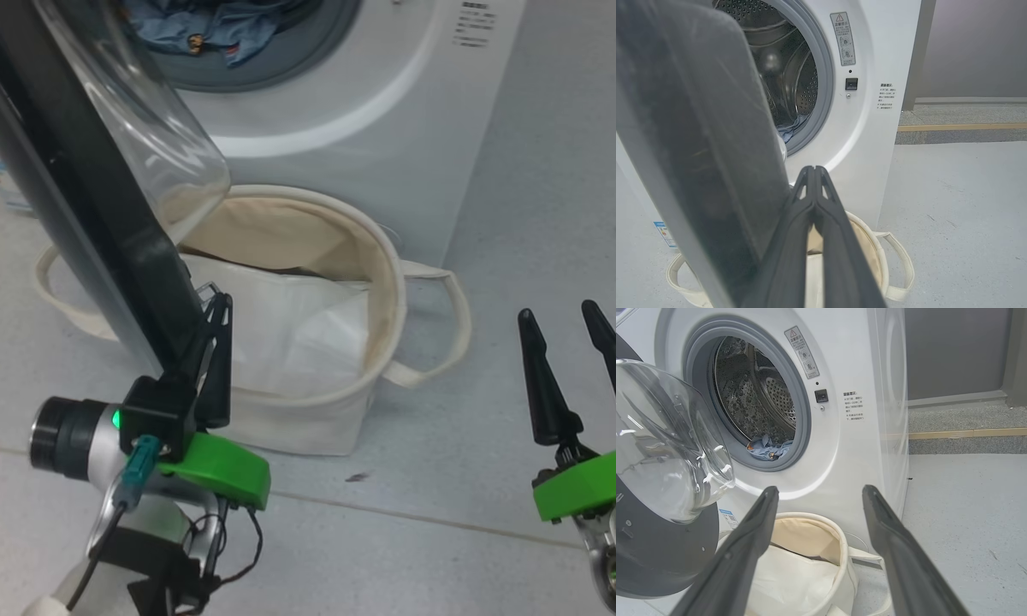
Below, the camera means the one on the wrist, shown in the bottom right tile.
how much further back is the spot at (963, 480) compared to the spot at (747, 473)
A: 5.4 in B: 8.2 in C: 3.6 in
B: 8.2 in
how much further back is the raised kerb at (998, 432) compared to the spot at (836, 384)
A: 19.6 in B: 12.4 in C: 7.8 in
A: 19.6 in
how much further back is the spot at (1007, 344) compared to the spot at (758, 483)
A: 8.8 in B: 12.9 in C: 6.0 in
B: 12.9 in
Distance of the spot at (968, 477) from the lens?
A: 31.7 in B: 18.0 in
A: 31.7 in
